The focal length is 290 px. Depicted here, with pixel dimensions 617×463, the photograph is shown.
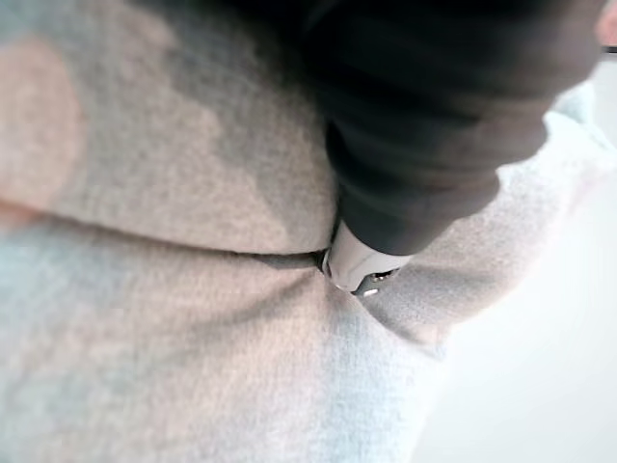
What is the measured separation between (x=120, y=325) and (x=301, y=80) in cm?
7.7

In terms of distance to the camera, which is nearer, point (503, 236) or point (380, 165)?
point (380, 165)

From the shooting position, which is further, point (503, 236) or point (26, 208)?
point (503, 236)

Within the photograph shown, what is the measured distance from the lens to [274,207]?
0.081 meters

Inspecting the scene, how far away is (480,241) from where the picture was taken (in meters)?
0.088

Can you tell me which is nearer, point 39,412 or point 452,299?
point 39,412

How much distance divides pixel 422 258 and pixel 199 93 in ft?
0.262

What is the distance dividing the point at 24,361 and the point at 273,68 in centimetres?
8.9

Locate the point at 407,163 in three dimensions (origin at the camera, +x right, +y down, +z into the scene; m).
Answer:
(0.019, -0.016, 0.060)

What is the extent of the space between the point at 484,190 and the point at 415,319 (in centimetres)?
6.2

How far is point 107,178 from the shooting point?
66mm

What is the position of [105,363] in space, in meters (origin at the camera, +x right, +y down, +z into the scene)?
(-0.054, 0.032, 0.076)

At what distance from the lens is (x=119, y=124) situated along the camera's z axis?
6.2 cm

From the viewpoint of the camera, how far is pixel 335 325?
0.340 feet

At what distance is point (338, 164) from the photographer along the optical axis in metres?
0.071

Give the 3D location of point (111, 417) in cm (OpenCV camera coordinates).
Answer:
(-5.3, 4.7, 7.6)

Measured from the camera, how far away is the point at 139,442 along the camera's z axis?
78 mm

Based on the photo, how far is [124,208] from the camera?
0.069 meters

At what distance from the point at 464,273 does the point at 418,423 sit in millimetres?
61

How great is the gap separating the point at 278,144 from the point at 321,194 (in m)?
0.018

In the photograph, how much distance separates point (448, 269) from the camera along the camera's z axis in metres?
0.099
